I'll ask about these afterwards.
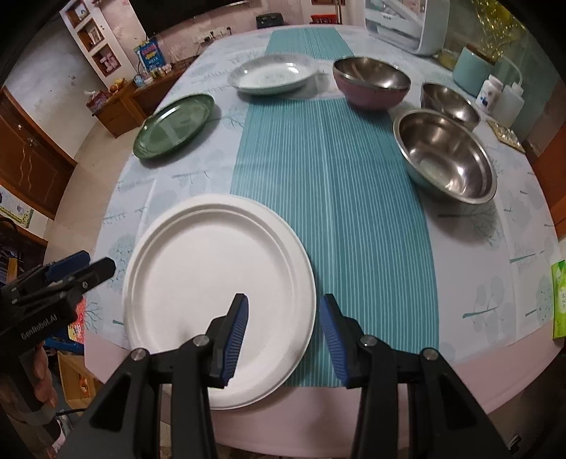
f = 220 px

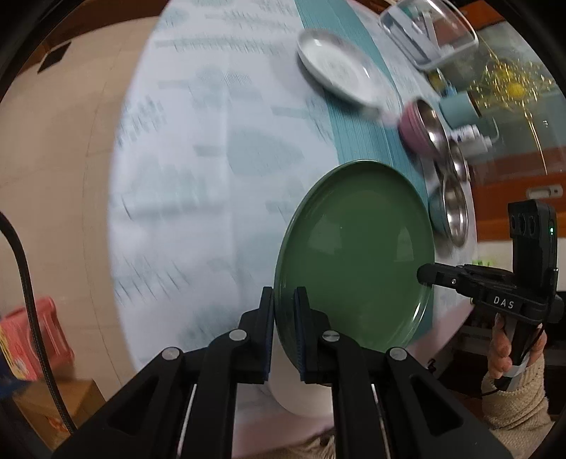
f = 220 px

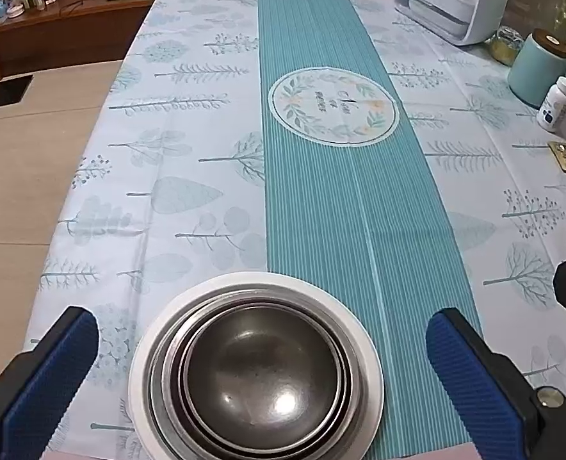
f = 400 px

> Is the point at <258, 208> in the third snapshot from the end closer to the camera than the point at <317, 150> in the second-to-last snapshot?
Yep
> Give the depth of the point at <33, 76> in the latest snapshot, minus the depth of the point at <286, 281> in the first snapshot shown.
1.638 m
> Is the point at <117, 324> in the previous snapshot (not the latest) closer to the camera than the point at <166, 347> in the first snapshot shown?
Yep
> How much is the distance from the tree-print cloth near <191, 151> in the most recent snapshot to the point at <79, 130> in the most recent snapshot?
Approx. 1.389 m
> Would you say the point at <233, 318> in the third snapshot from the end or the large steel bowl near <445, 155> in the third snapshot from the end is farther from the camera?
The large steel bowl near <445, 155> in the third snapshot from the end
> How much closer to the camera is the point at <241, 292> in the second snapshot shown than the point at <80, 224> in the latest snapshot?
0.221 m
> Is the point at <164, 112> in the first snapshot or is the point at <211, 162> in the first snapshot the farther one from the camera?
The point at <164, 112> in the first snapshot
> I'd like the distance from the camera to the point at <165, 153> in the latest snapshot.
Approx. 0.503 m
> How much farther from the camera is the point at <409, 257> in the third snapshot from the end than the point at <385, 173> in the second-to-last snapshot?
0.041 m
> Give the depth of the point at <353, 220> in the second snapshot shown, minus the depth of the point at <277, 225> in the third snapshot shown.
-0.297 m
